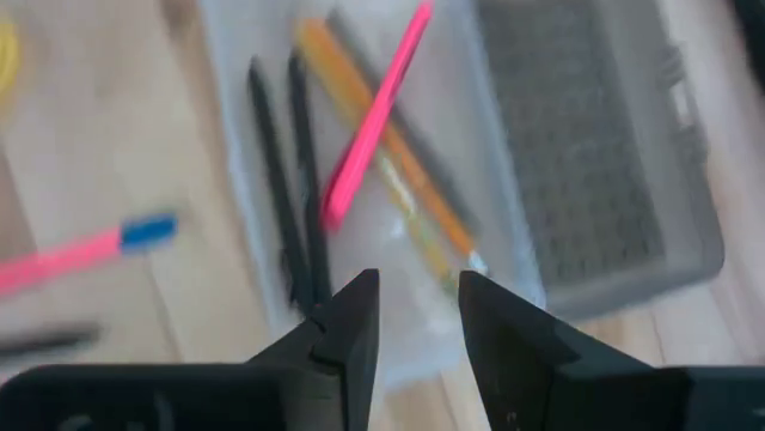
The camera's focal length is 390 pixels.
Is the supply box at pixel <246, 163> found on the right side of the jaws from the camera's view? no
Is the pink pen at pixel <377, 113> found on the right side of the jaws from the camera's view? no
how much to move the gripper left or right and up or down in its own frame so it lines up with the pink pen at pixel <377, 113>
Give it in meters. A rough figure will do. Shift 0.01 m to the left and 0.04 m up.
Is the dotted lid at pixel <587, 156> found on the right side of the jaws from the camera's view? yes
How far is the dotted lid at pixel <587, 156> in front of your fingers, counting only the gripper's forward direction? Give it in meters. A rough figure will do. 0.15 m.
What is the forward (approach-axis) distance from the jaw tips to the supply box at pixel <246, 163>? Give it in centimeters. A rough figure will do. 11 cm.
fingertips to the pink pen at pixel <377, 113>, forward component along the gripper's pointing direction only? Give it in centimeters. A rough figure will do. Still 12 cm.
